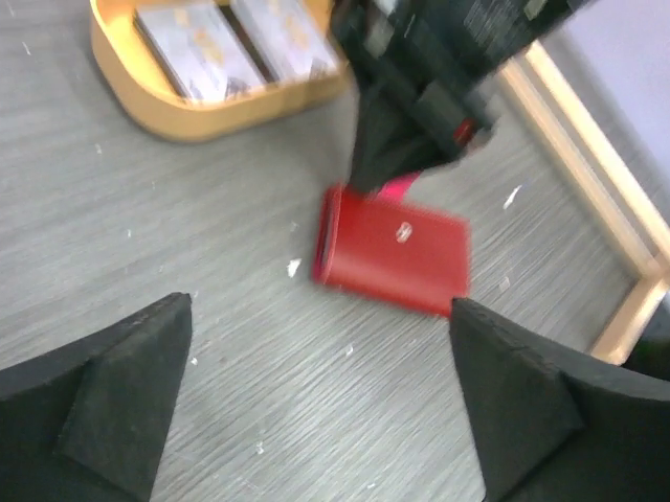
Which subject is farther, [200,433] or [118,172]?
[118,172]

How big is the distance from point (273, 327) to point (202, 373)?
0.159 ft

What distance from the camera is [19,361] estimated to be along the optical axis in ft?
0.668

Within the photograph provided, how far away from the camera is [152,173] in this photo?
0.266m

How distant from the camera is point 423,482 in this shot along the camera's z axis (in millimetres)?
277

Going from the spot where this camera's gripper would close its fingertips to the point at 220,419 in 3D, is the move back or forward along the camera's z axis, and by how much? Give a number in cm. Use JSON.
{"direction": "forward", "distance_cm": 8.6}

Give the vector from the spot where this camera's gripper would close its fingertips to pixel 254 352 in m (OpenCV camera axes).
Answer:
(-0.041, 0.039, 0.107)

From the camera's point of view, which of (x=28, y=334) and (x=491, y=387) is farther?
(x=28, y=334)

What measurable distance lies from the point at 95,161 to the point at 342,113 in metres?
0.184

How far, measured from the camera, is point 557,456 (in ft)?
0.275

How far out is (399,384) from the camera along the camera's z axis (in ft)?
0.961

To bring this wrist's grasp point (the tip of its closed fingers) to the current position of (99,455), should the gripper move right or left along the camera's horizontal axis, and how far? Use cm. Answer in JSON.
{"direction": "left", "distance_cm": 4.3}

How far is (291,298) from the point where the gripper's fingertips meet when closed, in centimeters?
13.2

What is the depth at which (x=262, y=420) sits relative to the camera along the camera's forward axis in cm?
24.5

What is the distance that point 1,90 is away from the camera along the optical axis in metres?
0.242

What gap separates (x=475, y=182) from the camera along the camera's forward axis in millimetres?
400

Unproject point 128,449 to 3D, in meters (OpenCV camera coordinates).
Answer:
(-0.048, 0.046, 0.104)

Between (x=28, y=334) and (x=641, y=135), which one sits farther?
(x=641, y=135)

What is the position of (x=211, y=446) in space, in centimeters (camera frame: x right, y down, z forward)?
(-6.3, 10.0, 22.9)

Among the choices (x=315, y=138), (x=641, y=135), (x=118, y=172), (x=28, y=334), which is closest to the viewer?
(x=28, y=334)

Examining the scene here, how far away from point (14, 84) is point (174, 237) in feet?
0.400

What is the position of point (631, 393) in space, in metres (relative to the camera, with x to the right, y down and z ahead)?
(0.045, 0.022, 0.069)

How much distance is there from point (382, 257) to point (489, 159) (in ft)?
0.627

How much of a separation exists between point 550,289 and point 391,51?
27.8cm

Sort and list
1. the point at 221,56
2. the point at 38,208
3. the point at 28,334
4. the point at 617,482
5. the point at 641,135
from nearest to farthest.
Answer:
1. the point at 617,482
2. the point at 28,334
3. the point at 38,208
4. the point at 221,56
5. the point at 641,135

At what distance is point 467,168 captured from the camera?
1.319 feet

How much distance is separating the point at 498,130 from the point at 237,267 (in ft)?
1.013
